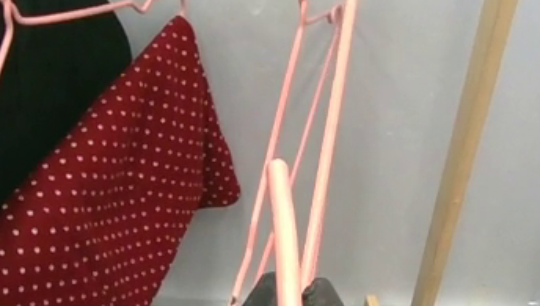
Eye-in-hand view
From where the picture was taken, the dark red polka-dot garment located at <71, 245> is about 476 mm away.
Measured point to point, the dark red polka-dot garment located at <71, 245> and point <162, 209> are 126 mm apart.
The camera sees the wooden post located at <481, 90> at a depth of 487 mm.
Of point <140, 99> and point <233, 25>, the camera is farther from point <233, 25>.
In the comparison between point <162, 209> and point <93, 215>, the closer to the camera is point <93, 215>.
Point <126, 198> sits 554 mm from the camera.
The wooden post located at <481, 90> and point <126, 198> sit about 288 mm from each other.
